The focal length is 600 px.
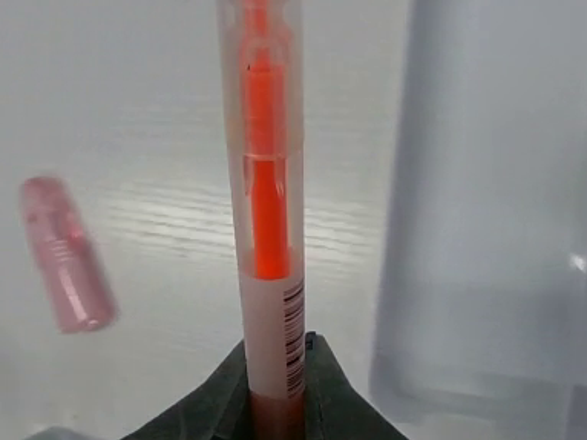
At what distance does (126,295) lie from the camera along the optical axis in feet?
1.036

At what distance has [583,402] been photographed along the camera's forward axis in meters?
0.256

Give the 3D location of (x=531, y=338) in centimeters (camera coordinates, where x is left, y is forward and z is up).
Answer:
(-10.6, 26.2, -5.3)

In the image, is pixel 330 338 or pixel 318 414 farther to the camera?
pixel 330 338

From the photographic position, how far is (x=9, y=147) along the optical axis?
335mm

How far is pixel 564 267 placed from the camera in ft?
0.851

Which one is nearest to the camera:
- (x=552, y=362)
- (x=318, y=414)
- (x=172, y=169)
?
(x=318, y=414)

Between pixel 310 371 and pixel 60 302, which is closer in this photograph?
pixel 310 371

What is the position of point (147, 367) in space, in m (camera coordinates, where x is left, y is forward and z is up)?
(0.076, 0.312, -0.077)

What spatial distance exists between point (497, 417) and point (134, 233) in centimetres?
20.1

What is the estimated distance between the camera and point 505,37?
0.268 meters

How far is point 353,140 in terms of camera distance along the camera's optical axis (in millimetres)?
287

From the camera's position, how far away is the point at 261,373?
0.107 meters

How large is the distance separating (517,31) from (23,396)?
1.031ft

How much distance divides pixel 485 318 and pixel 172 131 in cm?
17.8

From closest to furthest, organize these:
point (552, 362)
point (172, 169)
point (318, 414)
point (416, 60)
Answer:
point (318, 414) → point (552, 362) → point (416, 60) → point (172, 169)

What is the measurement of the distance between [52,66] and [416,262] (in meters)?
0.217

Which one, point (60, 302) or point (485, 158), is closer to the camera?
point (485, 158)

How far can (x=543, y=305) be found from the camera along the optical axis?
0.261 m

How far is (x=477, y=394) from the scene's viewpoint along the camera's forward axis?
26.8cm

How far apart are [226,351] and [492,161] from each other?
15.7cm

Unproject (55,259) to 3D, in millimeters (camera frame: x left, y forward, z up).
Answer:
(127, 323, -22)

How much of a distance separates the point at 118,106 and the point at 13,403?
0.577 feet
